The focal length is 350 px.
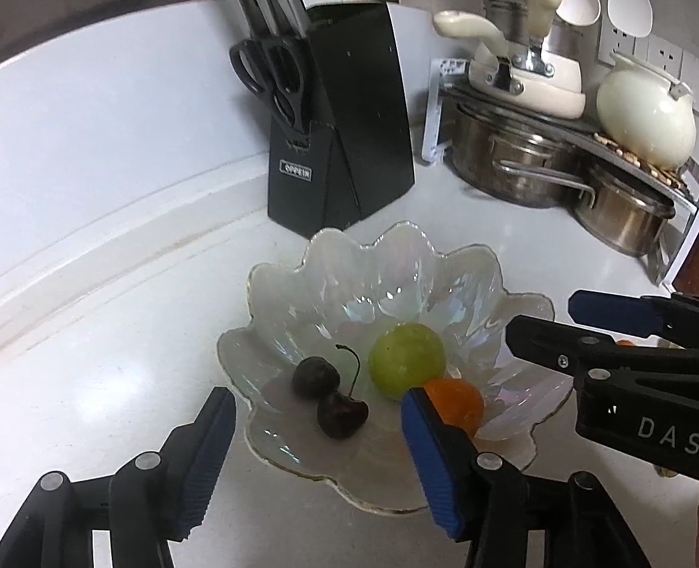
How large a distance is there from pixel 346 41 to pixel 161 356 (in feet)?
0.949

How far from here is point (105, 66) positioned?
199 millimetres

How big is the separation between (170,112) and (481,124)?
1.216 feet

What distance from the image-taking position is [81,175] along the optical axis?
0.778 feet

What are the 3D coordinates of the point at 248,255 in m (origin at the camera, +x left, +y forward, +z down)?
(0.099, 0.333, -0.029)

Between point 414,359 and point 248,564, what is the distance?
15.0 centimetres

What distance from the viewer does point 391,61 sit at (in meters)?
0.280

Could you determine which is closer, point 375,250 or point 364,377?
point 364,377

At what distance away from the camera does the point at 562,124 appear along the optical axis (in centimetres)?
34.6

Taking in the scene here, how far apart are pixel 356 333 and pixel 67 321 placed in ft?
0.900

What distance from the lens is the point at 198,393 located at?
21.6 centimetres

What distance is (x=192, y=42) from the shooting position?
0.242 metres

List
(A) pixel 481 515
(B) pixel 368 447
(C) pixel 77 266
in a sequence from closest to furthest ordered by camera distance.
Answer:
(A) pixel 481 515, (B) pixel 368 447, (C) pixel 77 266

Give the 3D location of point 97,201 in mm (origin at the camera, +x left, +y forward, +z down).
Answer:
(236, 262, -83)

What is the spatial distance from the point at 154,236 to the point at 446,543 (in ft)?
1.183

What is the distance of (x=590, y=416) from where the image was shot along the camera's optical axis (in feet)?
0.249

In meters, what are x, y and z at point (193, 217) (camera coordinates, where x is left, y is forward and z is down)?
(0.163, 0.338, -0.073)

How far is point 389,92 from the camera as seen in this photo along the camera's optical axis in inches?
11.86

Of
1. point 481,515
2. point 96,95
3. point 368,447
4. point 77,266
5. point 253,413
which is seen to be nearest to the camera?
point 481,515

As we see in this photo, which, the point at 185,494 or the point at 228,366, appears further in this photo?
the point at 228,366

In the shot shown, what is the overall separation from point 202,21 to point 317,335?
11.86 inches

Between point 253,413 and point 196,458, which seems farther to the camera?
point 253,413

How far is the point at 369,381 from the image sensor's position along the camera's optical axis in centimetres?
21.5
